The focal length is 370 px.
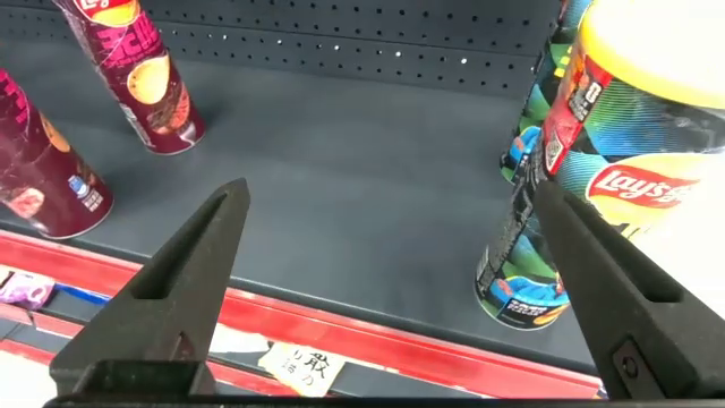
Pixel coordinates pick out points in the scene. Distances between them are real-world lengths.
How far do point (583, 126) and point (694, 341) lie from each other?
87 millimetres

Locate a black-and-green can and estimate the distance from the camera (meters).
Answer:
(613, 170), 0.131 meters

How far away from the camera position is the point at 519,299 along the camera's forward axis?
0.732 feet

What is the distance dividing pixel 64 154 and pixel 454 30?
1.212ft

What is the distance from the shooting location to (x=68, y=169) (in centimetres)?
28.8

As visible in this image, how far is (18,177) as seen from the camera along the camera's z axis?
0.864ft

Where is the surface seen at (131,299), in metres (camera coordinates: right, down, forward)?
(-0.045, 0.019, 0.073)

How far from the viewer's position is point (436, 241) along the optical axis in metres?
0.303

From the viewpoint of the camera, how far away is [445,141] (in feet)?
1.252

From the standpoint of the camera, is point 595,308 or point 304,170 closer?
point 595,308

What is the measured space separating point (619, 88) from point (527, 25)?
299mm

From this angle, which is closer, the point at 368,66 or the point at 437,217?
the point at 437,217

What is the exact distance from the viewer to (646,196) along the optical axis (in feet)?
0.434

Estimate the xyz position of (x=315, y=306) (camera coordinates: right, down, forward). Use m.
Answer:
(-0.033, 0.075, 0.275)

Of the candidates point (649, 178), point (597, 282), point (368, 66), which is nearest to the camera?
point (597, 282)

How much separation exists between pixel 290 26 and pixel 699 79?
412mm

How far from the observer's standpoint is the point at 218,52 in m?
0.484

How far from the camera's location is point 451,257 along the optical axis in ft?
0.960
